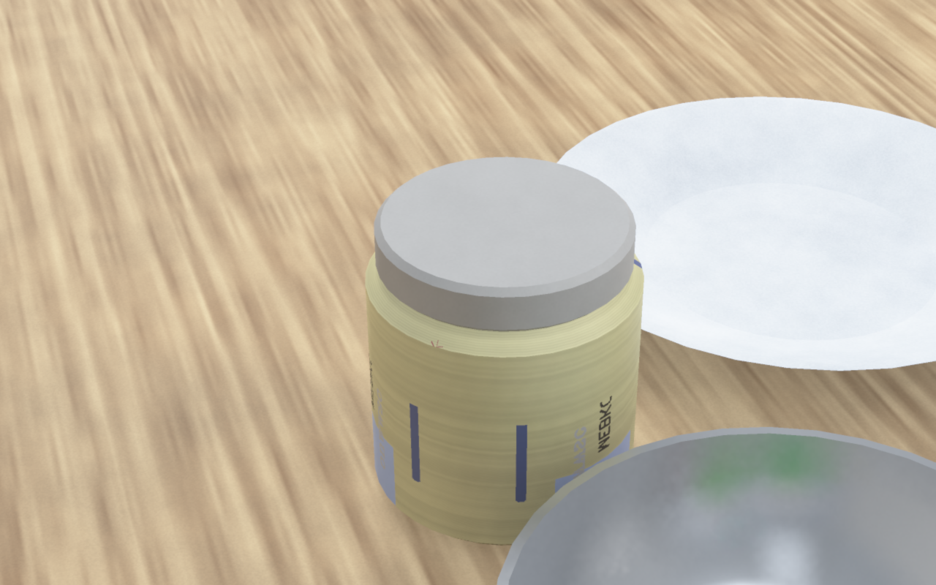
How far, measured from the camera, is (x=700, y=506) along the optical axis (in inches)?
18.55

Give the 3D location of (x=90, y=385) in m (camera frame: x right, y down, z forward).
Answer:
(-0.133, 0.033, 0.566)

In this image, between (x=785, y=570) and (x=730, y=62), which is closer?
(x=785, y=570)

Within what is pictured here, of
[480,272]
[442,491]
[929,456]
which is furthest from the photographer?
[929,456]

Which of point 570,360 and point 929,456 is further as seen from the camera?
point 929,456

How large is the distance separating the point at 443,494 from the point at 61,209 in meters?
0.261

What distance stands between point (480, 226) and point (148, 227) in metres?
0.228

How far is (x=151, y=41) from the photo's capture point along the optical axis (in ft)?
2.624

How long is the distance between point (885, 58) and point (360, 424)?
367 mm

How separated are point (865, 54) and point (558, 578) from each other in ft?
1.392

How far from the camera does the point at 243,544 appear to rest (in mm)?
498

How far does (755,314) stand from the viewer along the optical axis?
592mm

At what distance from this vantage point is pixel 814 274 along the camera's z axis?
2.013ft

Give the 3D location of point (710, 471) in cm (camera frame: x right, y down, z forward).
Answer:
(7.1, 5.2, 47.1)

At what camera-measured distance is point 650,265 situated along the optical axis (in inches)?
24.40

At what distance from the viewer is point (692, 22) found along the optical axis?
2.668 ft

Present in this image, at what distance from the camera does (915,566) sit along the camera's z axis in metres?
0.459
